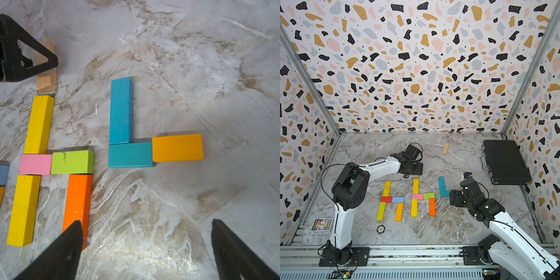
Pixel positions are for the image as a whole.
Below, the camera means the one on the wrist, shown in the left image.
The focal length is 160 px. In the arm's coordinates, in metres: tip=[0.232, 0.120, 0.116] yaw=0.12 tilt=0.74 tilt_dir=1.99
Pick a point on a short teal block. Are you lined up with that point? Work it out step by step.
Short teal block: at (130, 155)
Spot straight below the gripper: (171, 204)
Offset right in the picture ~ -0.049 m
Offset up in the picture ~ 0.055 m
Picture right, in the arm's axes = (cos(yaw), sin(yaw)) = (cos(0.12), sin(0.12)) = (0.993, 0.120)
Picture up, in the arm's axes = (-sin(yaw), cos(yaw)) = (-0.120, 0.993)
Move = offset right * picture right + offset up * picture up = -0.049 * (0.993, 0.120) + 0.055 * (-0.120, 0.993) = (-0.055, 0.049) m
New position = tip + move = (0.232, 0.120) + (-0.055, 0.049) = (0.177, 0.169) m
Distance to move = sqrt((-0.055)**2 + 0.049**2) = 0.074 m
Lined up (within 0.02 m)? 0.074 >= 0.02, so no
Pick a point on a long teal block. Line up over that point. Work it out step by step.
Long teal block: at (121, 110)
Spot straight below the gripper: (171, 204)
Offset right in the picture ~ -0.064 m
Offset up in the picture ~ 0.113 m
Picture right, in the arm's axes = (cos(yaw), sin(yaw)) = (cos(0.12), sin(0.12)) = (0.993, 0.120)
Picture up, in the arm's axes = (-sin(yaw), cos(yaw)) = (-0.120, 0.993)
Move = offset right * picture right + offset up * picture up = -0.064 * (0.993, 0.120) + 0.113 * (-0.120, 0.993) = (-0.077, 0.105) m
New position = tip + move = (0.232, 0.120) + (-0.077, 0.105) = (0.155, 0.225) m
Distance to move = sqrt((-0.077)**2 + 0.105**2) = 0.130 m
Lined up already (within 0.02 m)? 0.130 >= 0.02, so no
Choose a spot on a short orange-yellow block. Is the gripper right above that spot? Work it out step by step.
Short orange-yellow block: at (177, 148)
Spot straight below the gripper: (171, 204)
Offset right in the picture ~ 0.012 m
Offset up in the picture ~ 0.062 m
Picture right, in the arm's axes = (cos(yaw), sin(yaw)) = (cos(0.12), sin(0.12)) = (0.993, 0.120)
Picture up, in the arm's axes = (-sin(yaw), cos(yaw)) = (-0.120, 0.993)
Move = offset right * picture right + offset up * picture up = 0.012 * (0.993, 0.120) + 0.062 * (-0.120, 0.993) = (0.004, 0.063) m
New position = tip + move = (0.232, 0.120) + (0.004, 0.063) = (0.236, 0.183) m
Distance to move = sqrt(0.004**2 + 0.063**2) = 0.063 m
Lined up (within 0.02 m)? 0.063 >= 0.02, so no
